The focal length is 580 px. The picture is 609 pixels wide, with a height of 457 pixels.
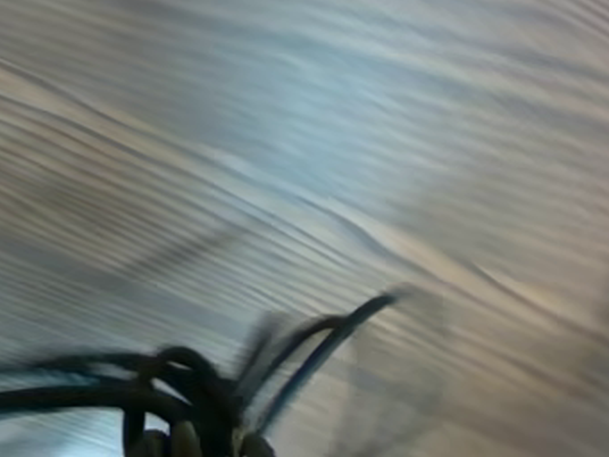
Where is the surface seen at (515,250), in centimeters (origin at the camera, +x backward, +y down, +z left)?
(-31.3, 1.2, -10.5)

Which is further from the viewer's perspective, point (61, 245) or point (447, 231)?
point (447, 231)

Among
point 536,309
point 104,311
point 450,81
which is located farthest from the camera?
point 536,309

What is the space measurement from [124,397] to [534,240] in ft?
0.732

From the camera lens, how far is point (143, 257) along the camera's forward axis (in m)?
0.270

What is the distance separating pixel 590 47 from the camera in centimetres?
30.3

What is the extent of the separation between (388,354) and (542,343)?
84 mm

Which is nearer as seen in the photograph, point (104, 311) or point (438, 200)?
point (104, 311)

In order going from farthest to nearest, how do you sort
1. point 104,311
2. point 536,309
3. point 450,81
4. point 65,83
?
point 536,309, point 450,81, point 104,311, point 65,83

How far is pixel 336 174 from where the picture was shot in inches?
11.20

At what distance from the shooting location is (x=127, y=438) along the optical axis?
282 mm

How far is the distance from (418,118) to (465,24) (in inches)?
1.84

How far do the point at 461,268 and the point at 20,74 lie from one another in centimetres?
23.1

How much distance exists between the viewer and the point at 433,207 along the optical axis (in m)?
0.299

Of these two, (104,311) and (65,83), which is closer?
(65,83)

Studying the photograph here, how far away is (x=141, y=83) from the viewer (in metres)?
0.256

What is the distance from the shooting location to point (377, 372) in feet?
1.011

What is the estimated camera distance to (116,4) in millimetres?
248

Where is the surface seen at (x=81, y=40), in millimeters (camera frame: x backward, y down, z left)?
(-247, -83, 98)

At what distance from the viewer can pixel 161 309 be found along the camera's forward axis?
276 mm

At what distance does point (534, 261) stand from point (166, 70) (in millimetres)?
207

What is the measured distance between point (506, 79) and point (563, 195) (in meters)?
0.066

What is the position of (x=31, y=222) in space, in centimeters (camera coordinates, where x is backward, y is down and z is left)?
(-25.4, -0.3, 12.7)
